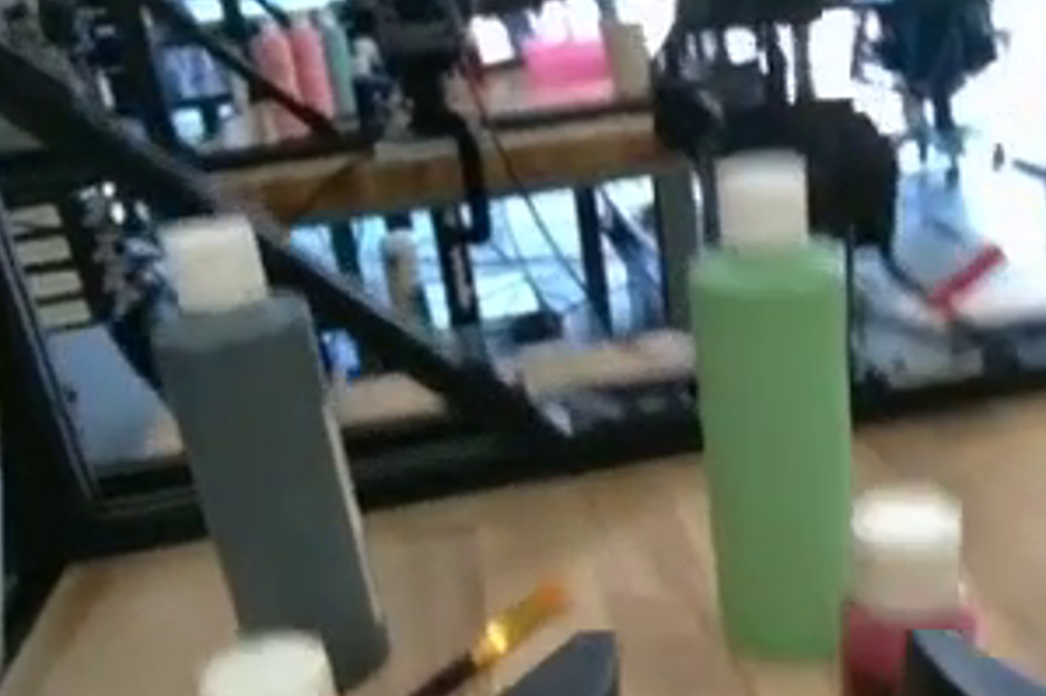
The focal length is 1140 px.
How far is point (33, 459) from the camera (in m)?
0.483
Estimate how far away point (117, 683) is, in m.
0.420
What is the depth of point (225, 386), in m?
0.347
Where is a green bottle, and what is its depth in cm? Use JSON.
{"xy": [767, 449], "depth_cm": 36.4}
